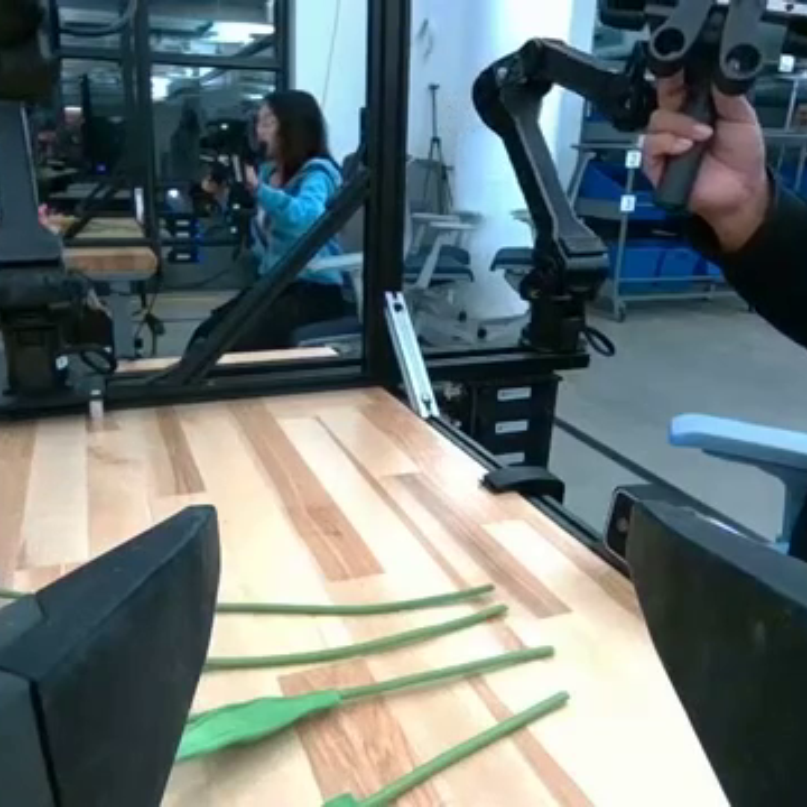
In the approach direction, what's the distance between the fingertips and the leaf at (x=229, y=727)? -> 17.3 cm
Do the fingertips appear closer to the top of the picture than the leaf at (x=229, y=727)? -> yes
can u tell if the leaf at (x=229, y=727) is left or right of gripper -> left
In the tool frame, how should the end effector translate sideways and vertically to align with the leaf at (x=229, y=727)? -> 7.6 cm to the left, then 20.0 cm down
